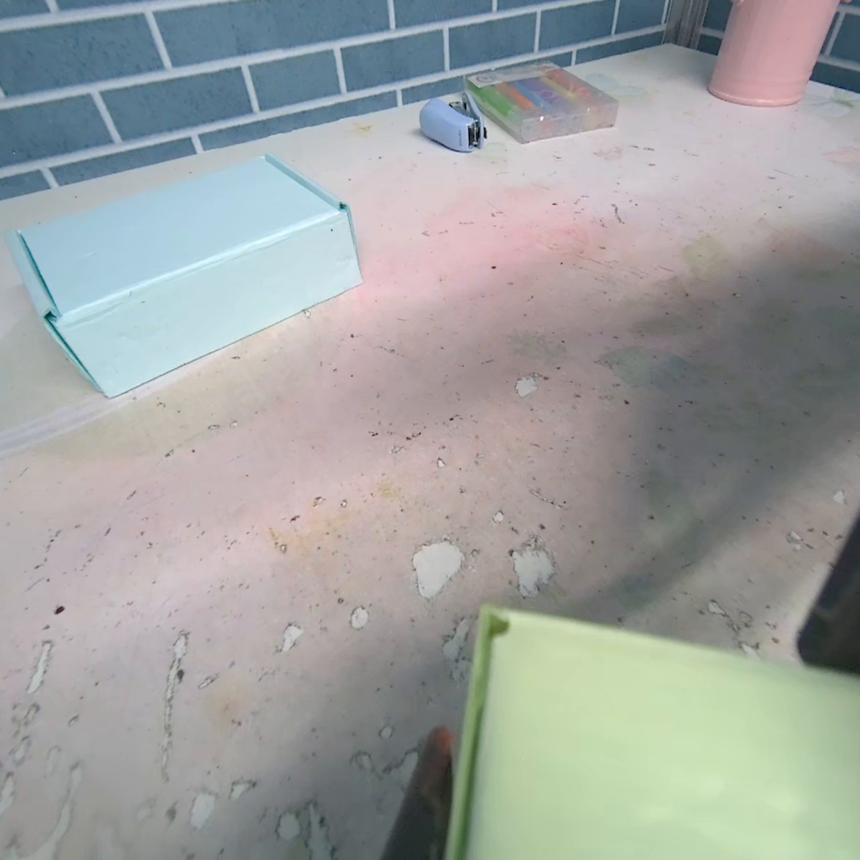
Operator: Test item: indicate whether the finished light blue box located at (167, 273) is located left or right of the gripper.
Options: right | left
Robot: left
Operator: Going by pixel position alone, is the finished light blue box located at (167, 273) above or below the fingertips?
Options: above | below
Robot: above
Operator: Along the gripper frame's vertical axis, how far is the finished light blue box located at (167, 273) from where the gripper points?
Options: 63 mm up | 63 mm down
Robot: 63 mm up
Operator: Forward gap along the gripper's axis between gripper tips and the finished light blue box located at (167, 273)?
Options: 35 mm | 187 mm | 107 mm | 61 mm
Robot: 187 mm
